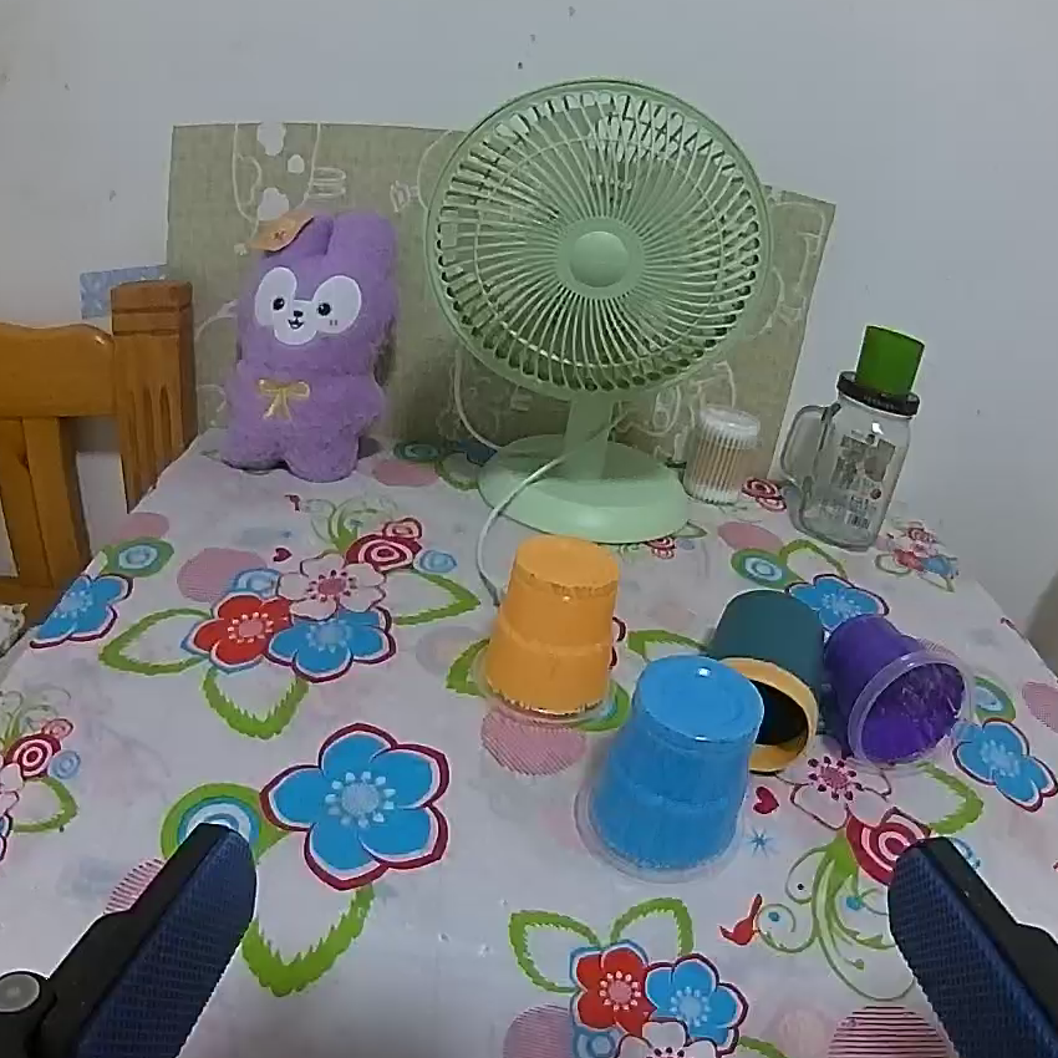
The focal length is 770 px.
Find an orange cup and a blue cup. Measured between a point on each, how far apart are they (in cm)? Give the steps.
Orange cup: at (554, 626), depth: about 36.8 cm
Blue cup: at (665, 795), depth: about 29.9 cm
Gap across the image: about 8.0 cm
Depth gap = 36.8 - 29.9 = 6.9 cm
Distance = sqrt(gap across the image^2 + depth gap^2) = sqrt(8.0^2 + 6.9^2) = 10.6 cm
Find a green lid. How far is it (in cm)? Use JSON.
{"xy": [885, 369], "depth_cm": 56.3}
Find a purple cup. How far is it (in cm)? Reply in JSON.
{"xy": [900, 666], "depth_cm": 36.5}
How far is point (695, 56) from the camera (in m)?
0.522
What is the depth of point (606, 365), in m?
0.475
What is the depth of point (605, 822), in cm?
32.5
